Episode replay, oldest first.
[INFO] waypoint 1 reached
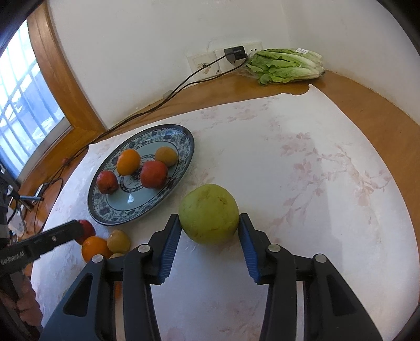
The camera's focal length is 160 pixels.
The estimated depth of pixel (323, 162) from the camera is 13.6 centimeters.
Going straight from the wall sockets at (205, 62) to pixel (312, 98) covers 35.1 centimeters.
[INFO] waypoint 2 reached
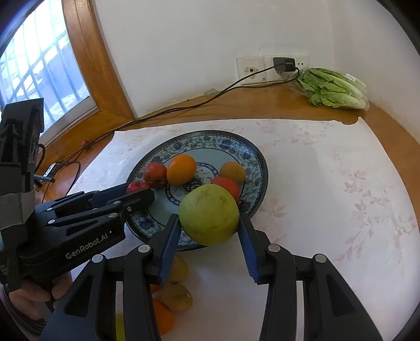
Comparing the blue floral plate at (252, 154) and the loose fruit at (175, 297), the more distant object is the blue floral plate.
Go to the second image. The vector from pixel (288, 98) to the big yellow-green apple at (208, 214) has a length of 36.6 centimeters.
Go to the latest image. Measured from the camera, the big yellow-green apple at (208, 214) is 10.0 centimeters away.
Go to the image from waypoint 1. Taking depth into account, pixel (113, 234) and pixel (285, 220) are 15.8 centimeters apart.
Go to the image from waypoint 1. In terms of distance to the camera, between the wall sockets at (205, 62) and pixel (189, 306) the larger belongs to the wall sockets at (205, 62).
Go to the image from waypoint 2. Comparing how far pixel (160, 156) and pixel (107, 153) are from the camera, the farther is pixel (107, 153).
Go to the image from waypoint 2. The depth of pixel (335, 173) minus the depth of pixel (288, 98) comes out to -17.3 centimeters.
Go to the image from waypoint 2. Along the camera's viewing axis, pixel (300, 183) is 16.3 centimeters out.
